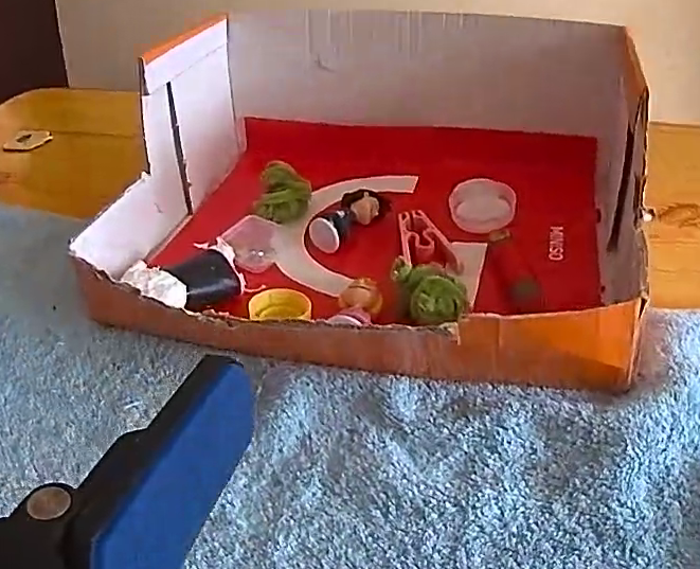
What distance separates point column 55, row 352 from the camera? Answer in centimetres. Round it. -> 33 centimetres
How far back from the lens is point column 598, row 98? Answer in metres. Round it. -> 0.38 metres
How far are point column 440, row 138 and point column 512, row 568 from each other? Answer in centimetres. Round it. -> 30 centimetres
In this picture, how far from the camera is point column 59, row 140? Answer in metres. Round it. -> 0.56 metres
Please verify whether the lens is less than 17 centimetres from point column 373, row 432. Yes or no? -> No
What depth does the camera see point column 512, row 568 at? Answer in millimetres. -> 212 millimetres
